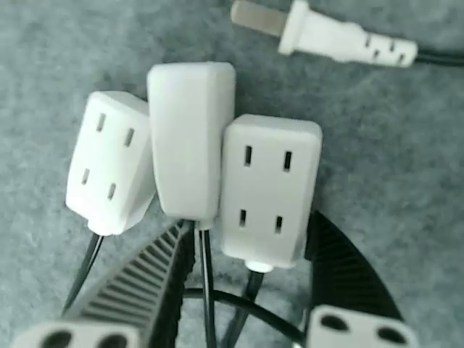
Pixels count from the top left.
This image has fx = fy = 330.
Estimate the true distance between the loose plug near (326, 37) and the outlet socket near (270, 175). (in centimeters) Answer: 5.5 centimeters
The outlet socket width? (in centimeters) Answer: 3.3 centimeters
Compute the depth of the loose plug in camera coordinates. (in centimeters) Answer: 12.1 centimeters
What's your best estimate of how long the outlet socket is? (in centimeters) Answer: 6.4 centimeters
